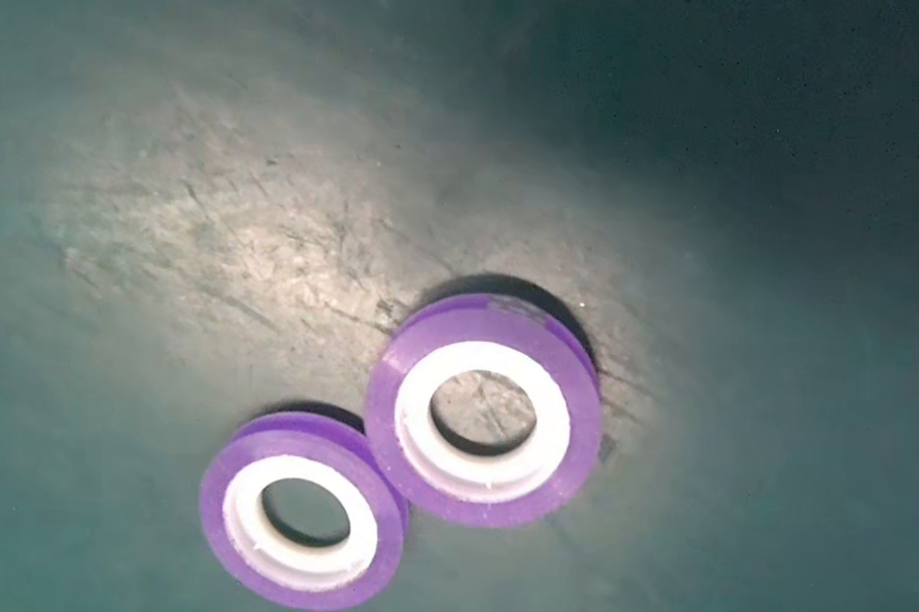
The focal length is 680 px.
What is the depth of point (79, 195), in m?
0.152
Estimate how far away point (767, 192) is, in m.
0.135
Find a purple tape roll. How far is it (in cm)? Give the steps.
Location: (495, 335)
Edge pixels: (365, 410), (600, 410)
Span in the image = 600 - 365 = 235 px
Real span ≈ 5.3 cm
Depth = focal length * real span / span in the image = 680 * 5.3 / 235 = 15.3 cm
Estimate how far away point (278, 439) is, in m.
0.164
